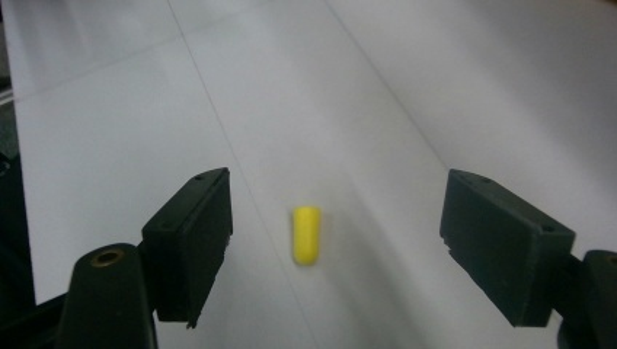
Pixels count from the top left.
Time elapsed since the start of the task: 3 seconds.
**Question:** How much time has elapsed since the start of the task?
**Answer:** 3 seconds

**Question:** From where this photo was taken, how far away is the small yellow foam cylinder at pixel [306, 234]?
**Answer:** 13.7 centimeters, roughly.

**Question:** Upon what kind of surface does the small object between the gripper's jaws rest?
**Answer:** On a pale, lined surface

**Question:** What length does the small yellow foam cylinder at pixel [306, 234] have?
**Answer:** It measures roughly 2.4 centimeters.

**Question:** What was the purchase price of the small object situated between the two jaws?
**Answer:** The price of that object cannot be determined from the photograph.

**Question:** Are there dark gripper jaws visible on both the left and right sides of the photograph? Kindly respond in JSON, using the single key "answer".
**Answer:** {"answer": "yes"}

